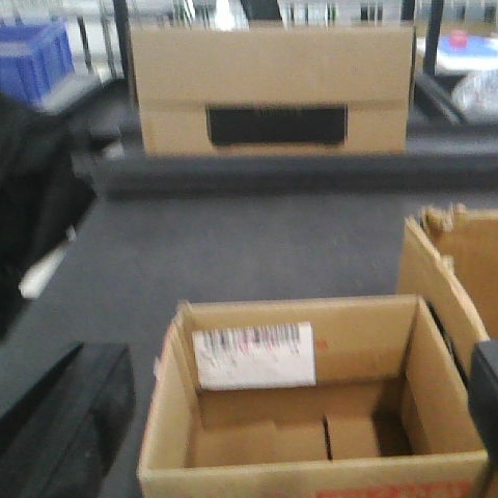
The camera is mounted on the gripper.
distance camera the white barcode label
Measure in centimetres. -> ~42.0 centimetres.
